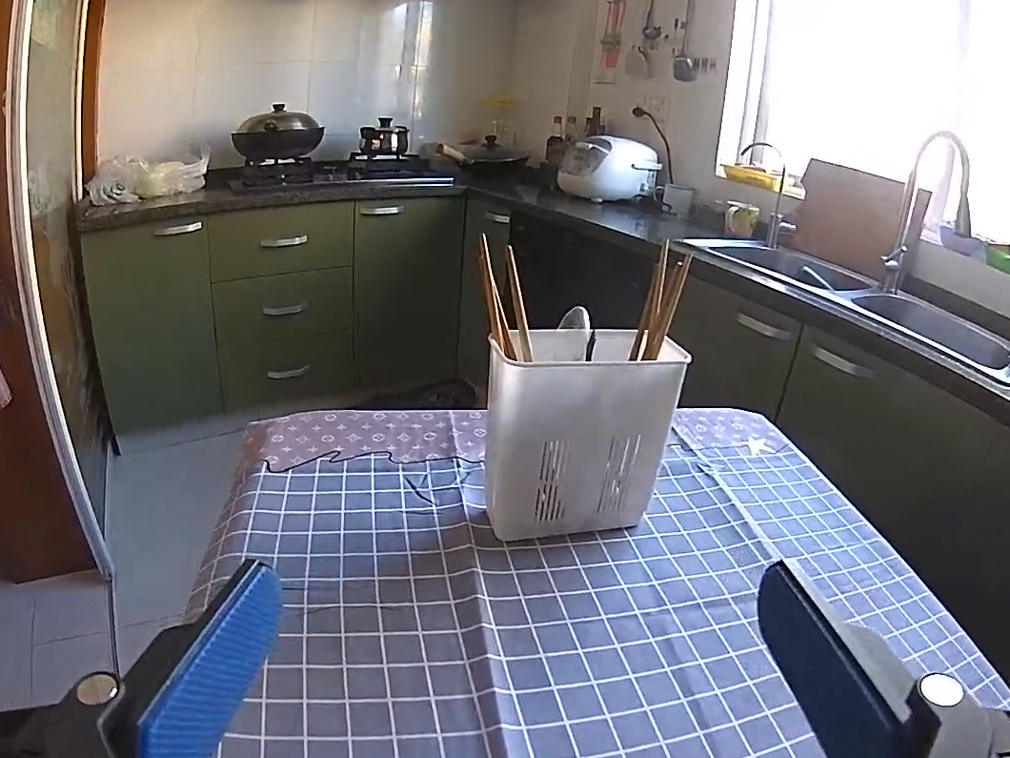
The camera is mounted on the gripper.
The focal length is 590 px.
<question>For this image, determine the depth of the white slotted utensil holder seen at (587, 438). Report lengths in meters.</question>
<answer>0.423 m from the camera.</answer>
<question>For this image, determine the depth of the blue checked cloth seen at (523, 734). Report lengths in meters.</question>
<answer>0.301 m from the camera.</answer>
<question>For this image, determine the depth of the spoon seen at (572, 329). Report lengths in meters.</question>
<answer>0.443 m from the camera.</answer>
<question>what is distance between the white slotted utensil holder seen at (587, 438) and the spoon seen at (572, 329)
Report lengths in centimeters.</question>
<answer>approx 8.4 cm</answer>
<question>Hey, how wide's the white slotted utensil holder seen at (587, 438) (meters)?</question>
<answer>It measures about 0.140 m.</answer>
